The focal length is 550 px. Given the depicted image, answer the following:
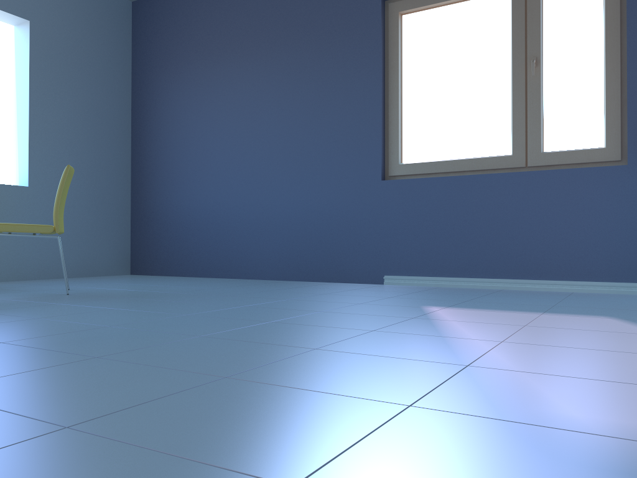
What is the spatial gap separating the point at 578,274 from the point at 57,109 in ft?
13.1

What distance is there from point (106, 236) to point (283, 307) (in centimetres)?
298

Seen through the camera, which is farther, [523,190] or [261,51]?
[261,51]

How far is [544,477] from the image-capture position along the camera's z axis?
63 centimetres

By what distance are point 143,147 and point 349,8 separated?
2.23 meters

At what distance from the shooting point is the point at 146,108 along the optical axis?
4.94 meters

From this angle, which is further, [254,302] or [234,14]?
[234,14]

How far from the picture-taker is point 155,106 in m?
4.89

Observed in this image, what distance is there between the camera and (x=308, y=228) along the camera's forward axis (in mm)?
4077

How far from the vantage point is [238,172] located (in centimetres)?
441

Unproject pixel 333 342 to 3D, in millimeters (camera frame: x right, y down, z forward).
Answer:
(41, 281, 1499)

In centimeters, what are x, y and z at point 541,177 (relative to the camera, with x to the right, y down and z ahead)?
(132, -37, 327)

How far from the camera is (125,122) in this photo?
4.99m

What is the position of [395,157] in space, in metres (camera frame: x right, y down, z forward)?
(0.53, -0.56, 3.78)

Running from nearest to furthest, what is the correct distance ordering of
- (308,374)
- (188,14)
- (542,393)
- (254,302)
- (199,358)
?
(542,393) → (308,374) → (199,358) → (254,302) → (188,14)

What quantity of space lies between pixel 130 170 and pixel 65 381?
4.25 m

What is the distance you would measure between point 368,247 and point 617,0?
2.07 m

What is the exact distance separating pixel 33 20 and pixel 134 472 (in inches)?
179

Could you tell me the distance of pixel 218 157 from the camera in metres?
4.52

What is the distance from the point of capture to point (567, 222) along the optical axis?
320 centimetres

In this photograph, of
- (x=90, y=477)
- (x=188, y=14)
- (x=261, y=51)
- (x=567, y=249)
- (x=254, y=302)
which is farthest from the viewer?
(x=188, y=14)

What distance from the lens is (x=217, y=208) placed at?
178 inches

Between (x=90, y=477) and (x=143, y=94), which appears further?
(x=143, y=94)
